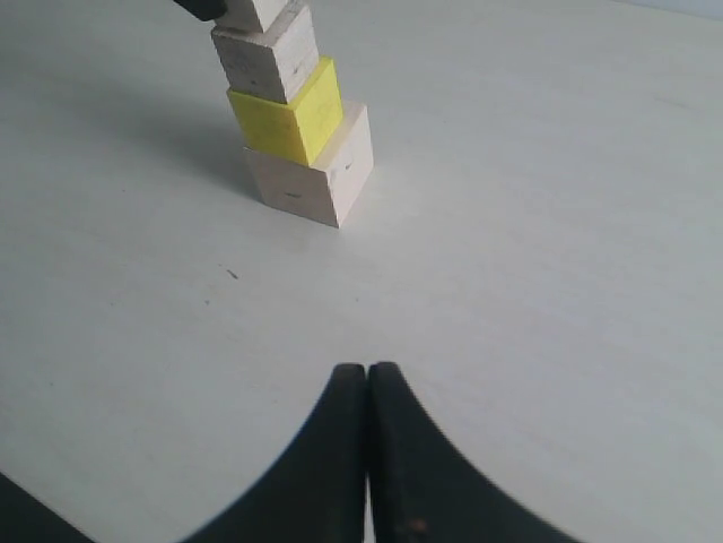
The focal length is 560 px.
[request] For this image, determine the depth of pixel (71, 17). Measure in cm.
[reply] Depth: 75.5 centimeters.
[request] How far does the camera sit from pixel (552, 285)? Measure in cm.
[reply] I'd estimate 45.4 centimeters.
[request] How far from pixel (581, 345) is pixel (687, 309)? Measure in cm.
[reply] Approximately 8.7 centimeters.
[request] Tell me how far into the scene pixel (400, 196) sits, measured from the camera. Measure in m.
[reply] About 0.523 meters.
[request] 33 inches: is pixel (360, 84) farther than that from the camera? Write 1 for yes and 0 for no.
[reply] 0
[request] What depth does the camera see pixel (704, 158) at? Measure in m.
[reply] Its depth is about 0.504 meters.
